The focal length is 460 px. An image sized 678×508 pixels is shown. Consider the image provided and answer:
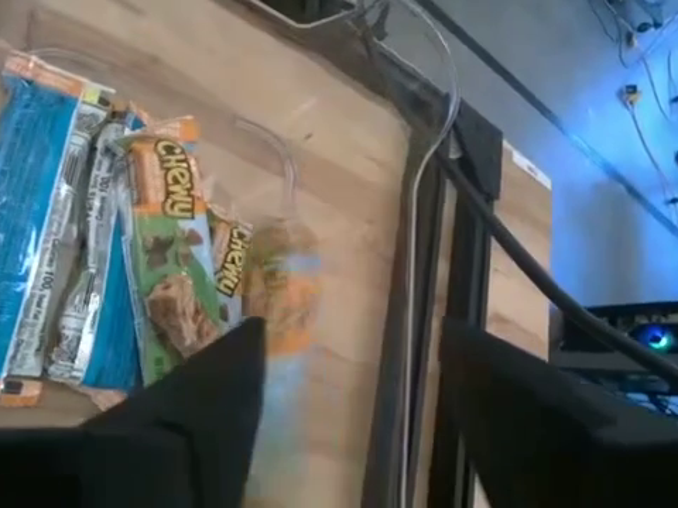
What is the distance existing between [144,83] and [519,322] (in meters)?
0.331

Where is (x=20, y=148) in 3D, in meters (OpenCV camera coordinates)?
(-0.122, -0.040, 0.168)

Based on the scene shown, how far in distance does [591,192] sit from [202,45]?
2.796 meters

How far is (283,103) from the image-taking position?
0.894 feet

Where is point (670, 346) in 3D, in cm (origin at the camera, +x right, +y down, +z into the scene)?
(125.3, 35.1, 180.6)

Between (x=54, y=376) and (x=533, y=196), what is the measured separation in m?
0.415

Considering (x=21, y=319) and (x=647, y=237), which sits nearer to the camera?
(x=21, y=319)

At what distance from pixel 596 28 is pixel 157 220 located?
3.650 m

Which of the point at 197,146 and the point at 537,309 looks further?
the point at 537,309

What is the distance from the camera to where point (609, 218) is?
2704 mm

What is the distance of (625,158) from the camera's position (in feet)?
9.722

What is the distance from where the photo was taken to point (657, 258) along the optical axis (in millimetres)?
3017

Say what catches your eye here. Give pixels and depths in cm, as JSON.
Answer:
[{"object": "blurred brown-orange bar", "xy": [280, 288], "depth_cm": 22.8}]

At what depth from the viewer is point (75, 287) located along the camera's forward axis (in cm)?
16.8

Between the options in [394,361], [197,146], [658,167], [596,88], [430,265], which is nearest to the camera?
[197,146]

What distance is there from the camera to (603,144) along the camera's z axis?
2.814 m

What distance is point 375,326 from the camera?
29.0 centimetres

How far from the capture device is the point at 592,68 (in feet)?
9.488
